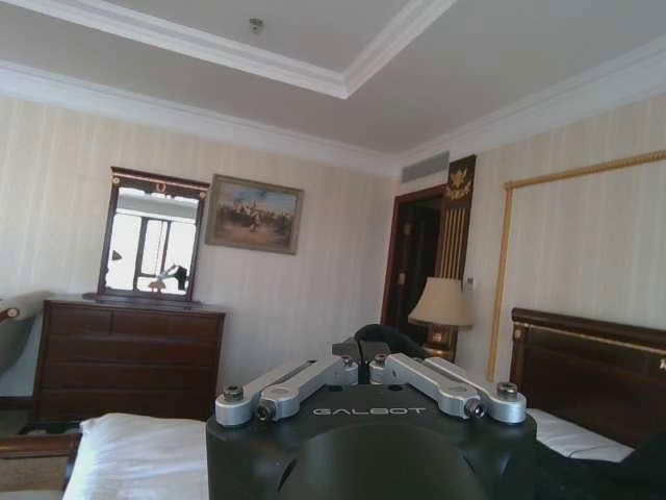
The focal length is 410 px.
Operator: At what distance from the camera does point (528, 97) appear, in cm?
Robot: Approx. 258.5 centimeters
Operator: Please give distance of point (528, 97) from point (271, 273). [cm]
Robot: Approx. 243.7 centimeters
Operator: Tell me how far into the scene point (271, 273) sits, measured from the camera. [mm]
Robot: Approx. 3736 millimeters
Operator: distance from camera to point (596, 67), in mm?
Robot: Approx. 2171 millimeters
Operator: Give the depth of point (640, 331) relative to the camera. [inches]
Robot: Approx. 70.8 inches
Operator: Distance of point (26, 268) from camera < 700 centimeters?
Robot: Yep
